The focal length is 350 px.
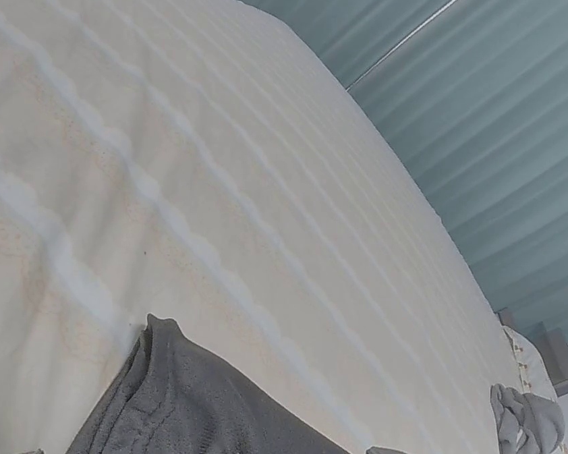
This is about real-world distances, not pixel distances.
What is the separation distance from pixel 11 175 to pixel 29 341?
0.081 metres

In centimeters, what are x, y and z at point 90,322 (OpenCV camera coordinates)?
(-7.8, 3.8, 12.5)

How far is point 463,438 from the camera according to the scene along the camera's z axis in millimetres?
378

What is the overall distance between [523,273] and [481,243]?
29.5 centimetres

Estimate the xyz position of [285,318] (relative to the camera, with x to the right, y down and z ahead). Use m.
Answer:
(0.002, 0.060, 0.231)

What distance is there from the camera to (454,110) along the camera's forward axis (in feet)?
4.924

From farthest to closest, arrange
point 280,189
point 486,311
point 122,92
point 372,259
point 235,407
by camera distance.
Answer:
point 486,311 > point 372,259 > point 280,189 > point 122,92 > point 235,407

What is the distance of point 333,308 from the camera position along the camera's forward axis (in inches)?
11.39

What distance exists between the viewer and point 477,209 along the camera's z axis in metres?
1.604

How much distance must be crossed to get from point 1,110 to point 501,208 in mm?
1851

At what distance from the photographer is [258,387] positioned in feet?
0.530

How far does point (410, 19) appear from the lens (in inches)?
56.32

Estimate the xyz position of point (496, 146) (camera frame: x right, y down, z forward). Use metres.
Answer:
(0.952, -0.378, 1.498)

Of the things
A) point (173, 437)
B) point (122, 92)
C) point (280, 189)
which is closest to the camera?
point (173, 437)

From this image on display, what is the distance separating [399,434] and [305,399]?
12.6 centimetres

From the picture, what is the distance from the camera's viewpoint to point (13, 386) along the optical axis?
0.087 meters

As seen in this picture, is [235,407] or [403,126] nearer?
[235,407]

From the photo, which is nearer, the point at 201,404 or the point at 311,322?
the point at 201,404

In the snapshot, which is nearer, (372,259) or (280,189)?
(280,189)

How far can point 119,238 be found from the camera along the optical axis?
0.528 feet

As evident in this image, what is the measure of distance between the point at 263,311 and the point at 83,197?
0.126m

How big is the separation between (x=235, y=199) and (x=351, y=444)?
194mm

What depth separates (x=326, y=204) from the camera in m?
0.405
